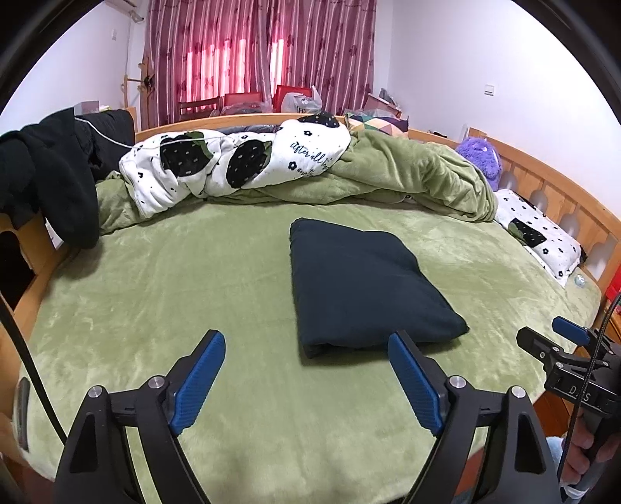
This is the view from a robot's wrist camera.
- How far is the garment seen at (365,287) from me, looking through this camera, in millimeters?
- Looks like 353 mm.
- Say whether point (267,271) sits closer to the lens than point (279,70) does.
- Yep.
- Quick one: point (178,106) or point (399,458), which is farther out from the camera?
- point (178,106)
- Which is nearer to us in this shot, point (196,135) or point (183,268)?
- It's point (183,268).
